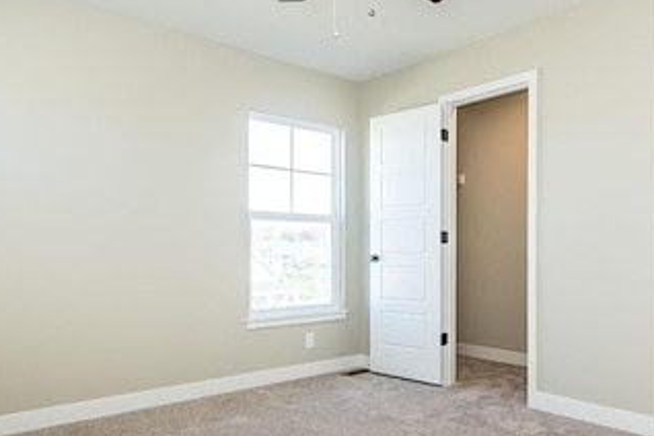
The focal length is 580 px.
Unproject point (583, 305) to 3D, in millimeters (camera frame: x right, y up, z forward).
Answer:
(1534, -523, 3271)

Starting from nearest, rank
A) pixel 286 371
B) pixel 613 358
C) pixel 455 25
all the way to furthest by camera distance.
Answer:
pixel 613 358
pixel 455 25
pixel 286 371

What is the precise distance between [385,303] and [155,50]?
2489 millimetres

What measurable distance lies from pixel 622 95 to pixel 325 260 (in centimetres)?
267

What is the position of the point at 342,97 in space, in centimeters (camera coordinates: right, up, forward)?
(16, 103, 500)

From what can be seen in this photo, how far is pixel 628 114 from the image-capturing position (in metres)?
3.08

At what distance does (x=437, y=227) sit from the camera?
4269 mm

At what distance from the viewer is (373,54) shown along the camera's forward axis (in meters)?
4.37

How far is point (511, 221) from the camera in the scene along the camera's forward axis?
16.7 ft

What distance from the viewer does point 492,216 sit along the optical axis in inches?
206

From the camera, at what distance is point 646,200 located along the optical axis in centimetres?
298

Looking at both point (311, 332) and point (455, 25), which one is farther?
point (311, 332)

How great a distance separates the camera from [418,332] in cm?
438

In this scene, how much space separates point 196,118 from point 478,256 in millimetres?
2816

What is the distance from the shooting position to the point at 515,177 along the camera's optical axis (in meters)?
5.05

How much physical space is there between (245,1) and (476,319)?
3.43m

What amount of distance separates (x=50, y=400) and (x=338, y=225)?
94.3 inches

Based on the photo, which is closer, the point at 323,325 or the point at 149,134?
the point at 149,134

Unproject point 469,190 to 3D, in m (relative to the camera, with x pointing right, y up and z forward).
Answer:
(1.40, 0.26, 5.43)

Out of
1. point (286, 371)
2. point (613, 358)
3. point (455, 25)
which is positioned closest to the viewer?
point (613, 358)

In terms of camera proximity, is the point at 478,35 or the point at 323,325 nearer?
the point at 478,35

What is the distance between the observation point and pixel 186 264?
4083 millimetres

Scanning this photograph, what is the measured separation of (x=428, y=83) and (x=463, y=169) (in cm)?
130
